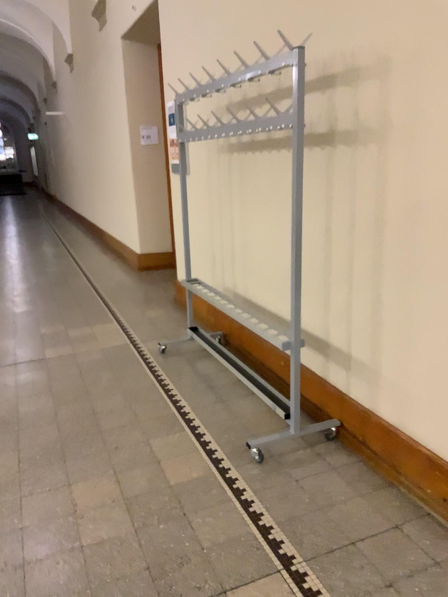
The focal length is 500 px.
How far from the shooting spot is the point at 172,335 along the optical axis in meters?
3.88

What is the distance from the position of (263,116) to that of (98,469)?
1.79 meters

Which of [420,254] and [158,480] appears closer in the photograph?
[420,254]

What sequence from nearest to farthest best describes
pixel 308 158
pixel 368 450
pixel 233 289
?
pixel 368 450 < pixel 308 158 < pixel 233 289

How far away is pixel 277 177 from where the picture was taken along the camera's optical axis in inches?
111

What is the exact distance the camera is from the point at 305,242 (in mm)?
2576

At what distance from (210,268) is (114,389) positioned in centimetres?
139

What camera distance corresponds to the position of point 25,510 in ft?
6.63

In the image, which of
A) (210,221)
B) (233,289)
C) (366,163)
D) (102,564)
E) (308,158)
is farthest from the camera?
(210,221)

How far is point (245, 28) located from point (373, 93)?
1333 millimetres

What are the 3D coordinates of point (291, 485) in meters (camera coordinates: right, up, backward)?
(0.29, -0.82, -2.12)

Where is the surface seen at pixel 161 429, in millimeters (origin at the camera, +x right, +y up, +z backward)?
(-322, -712, -2600)

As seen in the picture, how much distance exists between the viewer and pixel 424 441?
1966 mm

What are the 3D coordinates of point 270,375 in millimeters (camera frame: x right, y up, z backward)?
(291, -511, -3064)

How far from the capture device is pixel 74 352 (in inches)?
144

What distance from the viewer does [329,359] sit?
255cm

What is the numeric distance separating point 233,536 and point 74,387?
5.30 feet

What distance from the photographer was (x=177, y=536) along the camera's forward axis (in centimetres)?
185

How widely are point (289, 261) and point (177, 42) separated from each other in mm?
2657

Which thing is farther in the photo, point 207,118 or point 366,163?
point 207,118

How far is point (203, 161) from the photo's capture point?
3.89 m

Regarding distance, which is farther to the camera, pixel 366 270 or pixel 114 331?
pixel 114 331

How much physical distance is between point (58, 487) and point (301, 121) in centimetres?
187
